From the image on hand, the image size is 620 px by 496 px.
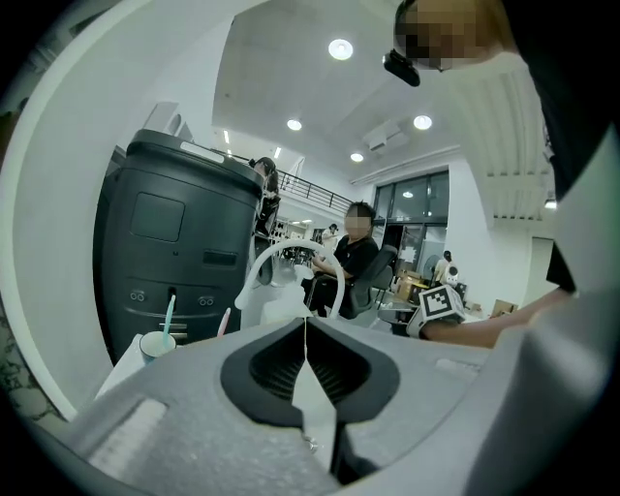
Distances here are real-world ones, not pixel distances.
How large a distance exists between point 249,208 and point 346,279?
2.730 ft

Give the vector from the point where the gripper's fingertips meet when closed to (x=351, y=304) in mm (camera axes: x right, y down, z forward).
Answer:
(315, 379, 896)

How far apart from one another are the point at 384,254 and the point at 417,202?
504.9cm

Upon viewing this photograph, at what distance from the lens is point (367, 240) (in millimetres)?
973

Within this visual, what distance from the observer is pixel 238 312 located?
0.567 metres

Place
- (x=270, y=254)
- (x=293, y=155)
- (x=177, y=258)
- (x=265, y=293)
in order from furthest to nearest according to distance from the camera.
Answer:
(x=293, y=155) > (x=265, y=293) > (x=177, y=258) > (x=270, y=254)

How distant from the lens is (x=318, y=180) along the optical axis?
6158 mm

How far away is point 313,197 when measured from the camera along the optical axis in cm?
626.5

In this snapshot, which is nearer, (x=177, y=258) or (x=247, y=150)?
(x=177, y=258)

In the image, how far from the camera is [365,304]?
3.758 feet

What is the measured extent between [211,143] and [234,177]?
5852 mm

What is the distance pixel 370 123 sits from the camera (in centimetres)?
357.3

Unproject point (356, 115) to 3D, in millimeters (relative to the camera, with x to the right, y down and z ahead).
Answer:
(1511, -3952, 3435)

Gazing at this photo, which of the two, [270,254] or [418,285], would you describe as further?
[418,285]

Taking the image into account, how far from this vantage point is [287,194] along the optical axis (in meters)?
5.809

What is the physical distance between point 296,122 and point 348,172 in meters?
3.389

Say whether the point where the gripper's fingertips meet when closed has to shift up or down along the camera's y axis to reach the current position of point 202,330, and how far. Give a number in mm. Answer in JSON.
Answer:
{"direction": "down", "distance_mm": 265}

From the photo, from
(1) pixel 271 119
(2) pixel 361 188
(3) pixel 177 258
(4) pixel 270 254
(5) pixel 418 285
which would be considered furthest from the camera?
(2) pixel 361 188

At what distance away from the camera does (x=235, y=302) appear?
281 mm

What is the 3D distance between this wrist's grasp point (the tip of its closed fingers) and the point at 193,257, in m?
0.469

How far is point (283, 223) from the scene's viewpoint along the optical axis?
20.034ft

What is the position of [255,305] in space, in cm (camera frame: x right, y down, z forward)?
(-63.0, 72.9, 165.5)

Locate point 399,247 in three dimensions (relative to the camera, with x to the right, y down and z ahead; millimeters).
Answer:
(3322, 58, 4748)

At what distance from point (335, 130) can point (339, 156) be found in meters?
1.345

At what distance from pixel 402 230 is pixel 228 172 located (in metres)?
5.727

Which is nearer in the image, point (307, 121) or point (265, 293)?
point (265, 293)

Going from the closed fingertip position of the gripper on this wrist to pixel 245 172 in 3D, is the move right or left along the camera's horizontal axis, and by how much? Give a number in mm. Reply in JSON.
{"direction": "left", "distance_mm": 206}
